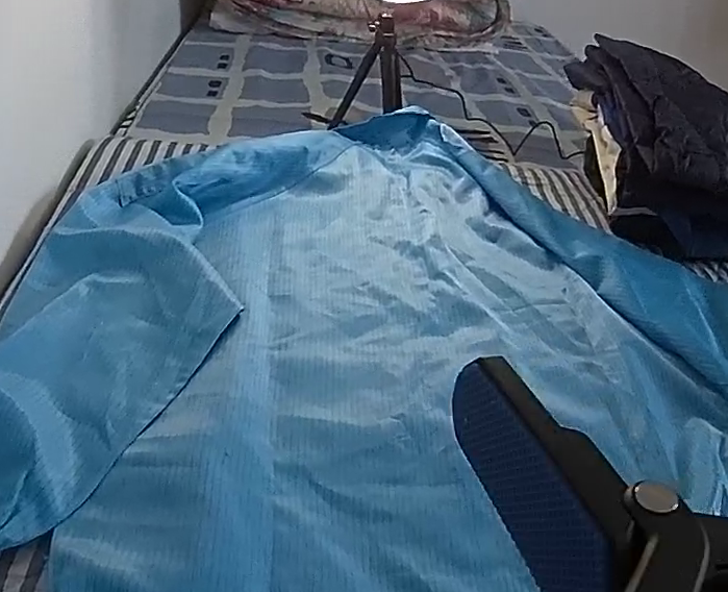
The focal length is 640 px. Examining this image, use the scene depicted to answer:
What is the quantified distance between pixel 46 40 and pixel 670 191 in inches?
31.61

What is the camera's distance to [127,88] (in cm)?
104.4

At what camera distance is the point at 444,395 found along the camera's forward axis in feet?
1.93

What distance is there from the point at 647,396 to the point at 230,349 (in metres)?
0.41

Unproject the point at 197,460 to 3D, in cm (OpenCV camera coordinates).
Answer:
(-12.4, 13.1, 48.8)

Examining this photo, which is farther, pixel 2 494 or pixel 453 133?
pixel 453 133

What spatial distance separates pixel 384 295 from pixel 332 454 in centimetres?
22.2

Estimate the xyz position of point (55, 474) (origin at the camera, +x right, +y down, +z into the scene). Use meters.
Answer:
(-0.223, 0.144, 0.442)

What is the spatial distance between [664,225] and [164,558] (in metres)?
0.72

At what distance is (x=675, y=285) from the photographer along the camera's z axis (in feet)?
2.47

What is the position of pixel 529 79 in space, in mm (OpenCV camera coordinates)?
(401, -470, 1411)

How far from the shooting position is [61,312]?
580 millimetres

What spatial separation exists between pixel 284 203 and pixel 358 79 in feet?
0.97

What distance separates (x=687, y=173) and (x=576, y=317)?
241 mm

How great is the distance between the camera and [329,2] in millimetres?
1453

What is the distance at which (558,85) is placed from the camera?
1.44 m

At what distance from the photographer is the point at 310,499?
485 millimetres

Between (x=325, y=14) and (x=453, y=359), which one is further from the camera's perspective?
(x=325, y=14)

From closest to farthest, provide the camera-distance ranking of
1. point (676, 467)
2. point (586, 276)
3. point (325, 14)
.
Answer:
point (676, 467)
point (586, 276)
point (325, 14)

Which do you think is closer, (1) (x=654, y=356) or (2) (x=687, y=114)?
(1) (x=654, y=356)

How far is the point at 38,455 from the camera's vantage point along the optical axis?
1.456ft

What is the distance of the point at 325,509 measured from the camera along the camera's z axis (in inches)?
18.92

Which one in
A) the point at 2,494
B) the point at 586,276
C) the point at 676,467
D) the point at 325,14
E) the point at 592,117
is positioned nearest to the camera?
the point at 2,494
